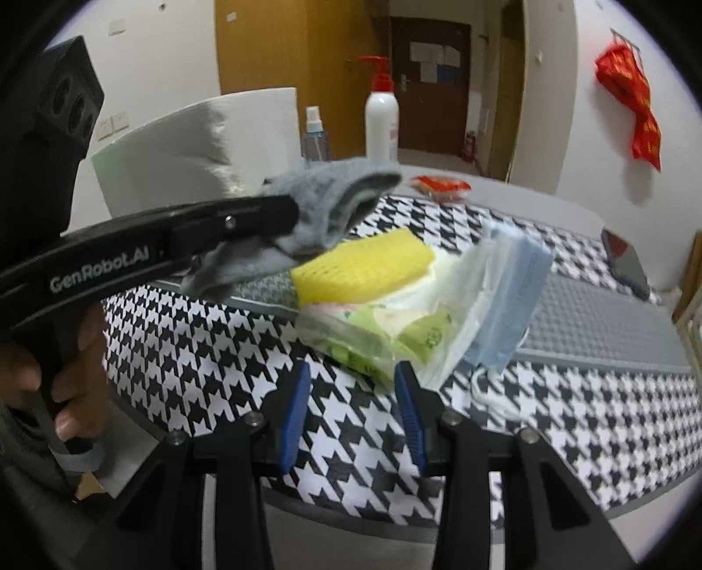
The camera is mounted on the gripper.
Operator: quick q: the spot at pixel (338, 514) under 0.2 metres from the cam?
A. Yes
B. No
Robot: A.
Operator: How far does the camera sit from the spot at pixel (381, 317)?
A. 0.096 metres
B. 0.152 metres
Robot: B.
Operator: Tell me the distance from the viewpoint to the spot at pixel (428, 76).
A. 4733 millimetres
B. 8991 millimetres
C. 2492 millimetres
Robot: C.
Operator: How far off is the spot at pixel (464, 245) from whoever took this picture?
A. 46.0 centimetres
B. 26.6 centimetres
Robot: B.
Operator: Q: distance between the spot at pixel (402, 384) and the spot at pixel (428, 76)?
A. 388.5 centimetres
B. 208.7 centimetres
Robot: A.
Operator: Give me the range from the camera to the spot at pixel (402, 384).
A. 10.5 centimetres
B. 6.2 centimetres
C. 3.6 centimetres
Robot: A.
